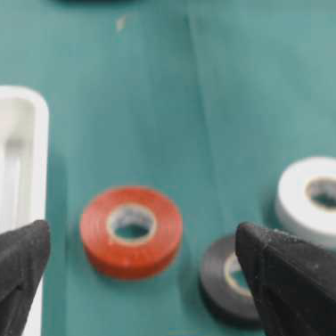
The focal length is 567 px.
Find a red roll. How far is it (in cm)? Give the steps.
Position in the image: (101, 241)
Edges: (80, 232), (182, 232)
Size in the image = 182 - 80 = 102 px
True size ≈ 7.3 cm
Depth = focal length × true size / size in the image = 567 × 7.3 / 102 = 40.6 cm
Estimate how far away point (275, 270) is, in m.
0.13
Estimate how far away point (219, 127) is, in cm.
50.8
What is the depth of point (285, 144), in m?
0.49
